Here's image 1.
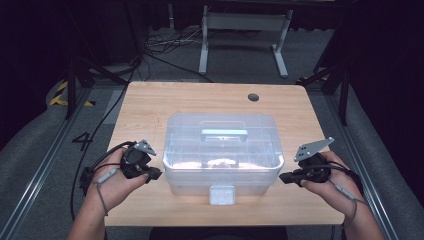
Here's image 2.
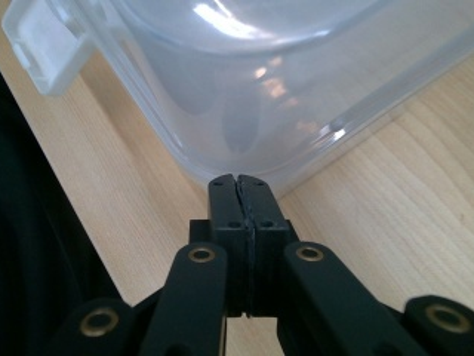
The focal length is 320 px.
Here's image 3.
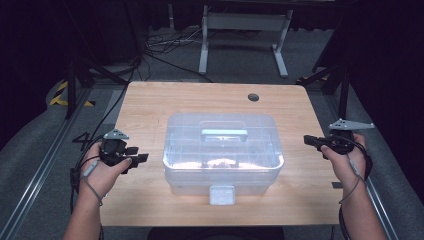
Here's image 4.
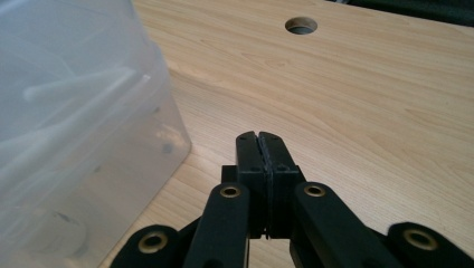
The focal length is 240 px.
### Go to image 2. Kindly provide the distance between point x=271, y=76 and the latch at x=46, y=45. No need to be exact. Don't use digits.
One hundred fifty-eight millimetres.

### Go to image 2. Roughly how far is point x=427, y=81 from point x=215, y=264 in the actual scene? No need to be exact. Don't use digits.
Two hundred fifty-three millimetres.

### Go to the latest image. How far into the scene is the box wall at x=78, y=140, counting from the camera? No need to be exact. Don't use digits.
One hundred forty-four millimetres.

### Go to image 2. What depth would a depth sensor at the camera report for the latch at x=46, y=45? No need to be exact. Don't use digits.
One hundred eighty-six millimetres.

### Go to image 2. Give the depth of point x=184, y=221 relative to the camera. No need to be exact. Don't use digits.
Two hundred twenty-four millimetres.

